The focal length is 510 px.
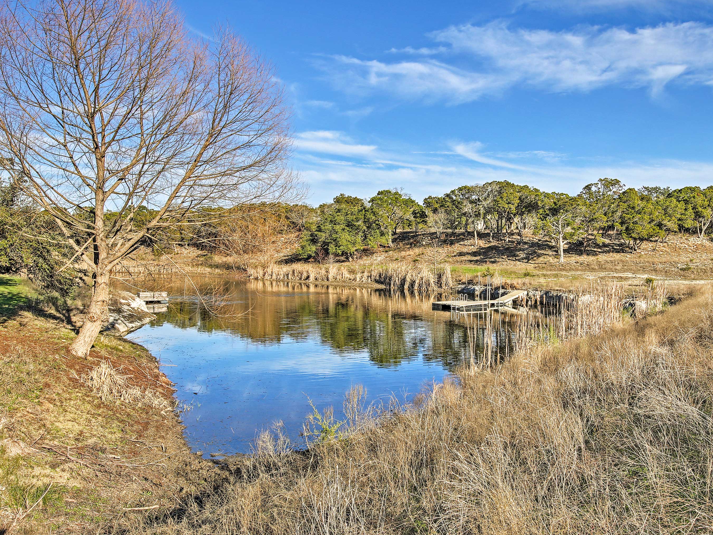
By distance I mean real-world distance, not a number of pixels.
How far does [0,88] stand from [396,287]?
35.9m

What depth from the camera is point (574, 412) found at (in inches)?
257

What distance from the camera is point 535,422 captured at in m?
6.55

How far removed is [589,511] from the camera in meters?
3.98

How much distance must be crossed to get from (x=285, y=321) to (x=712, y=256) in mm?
41381

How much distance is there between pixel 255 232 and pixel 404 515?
25.2ft

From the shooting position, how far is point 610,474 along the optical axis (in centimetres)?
471

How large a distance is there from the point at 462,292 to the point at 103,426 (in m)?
32.1

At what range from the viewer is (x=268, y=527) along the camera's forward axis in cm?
515

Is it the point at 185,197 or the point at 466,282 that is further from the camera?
the point at 466,282

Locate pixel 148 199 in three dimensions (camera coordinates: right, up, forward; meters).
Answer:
(-4.24, 1.39, 11.03)

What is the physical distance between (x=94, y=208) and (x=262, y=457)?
21.2 ft

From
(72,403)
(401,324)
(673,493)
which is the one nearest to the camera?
(673,493)

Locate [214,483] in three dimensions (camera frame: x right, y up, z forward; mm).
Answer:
(-2091, -3244, 7841)

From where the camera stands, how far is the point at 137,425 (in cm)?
990

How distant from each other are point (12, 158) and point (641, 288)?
2839 cm

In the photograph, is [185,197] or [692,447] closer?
[692,447]

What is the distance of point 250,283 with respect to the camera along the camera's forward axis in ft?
158

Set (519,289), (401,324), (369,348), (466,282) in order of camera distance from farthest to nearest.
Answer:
(466,282), (519,289), (401,324), (369,348)

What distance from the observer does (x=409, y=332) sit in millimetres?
23600

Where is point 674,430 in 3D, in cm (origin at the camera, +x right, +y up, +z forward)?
(358, -184, 542)

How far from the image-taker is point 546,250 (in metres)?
53.5
